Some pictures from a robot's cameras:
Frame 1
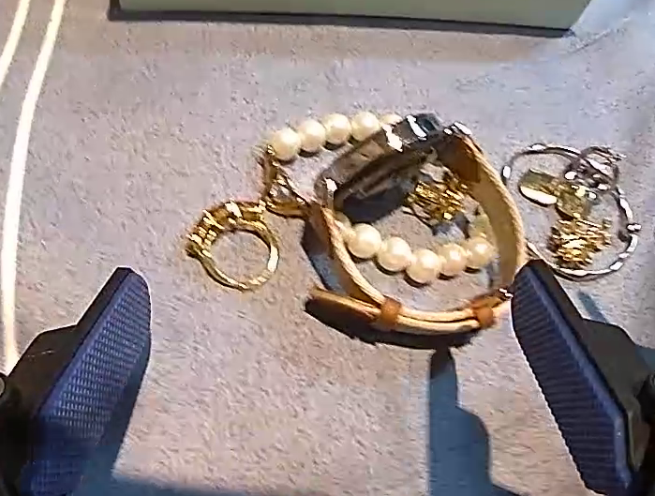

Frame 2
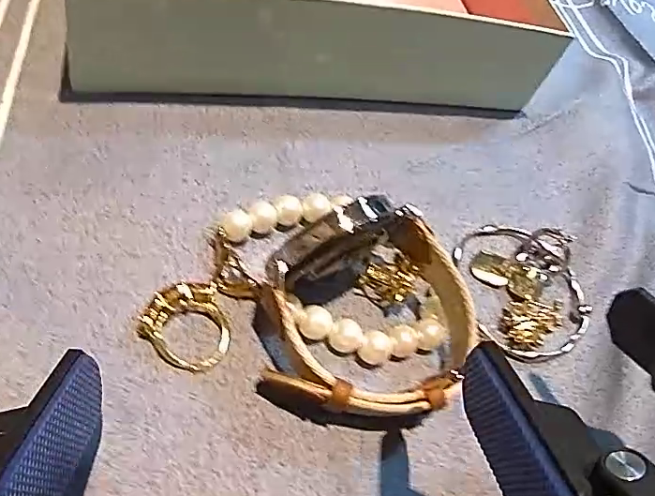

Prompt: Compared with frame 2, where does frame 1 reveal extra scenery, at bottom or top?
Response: bottom

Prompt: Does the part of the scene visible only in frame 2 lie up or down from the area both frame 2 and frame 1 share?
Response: up

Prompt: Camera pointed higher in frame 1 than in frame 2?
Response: no

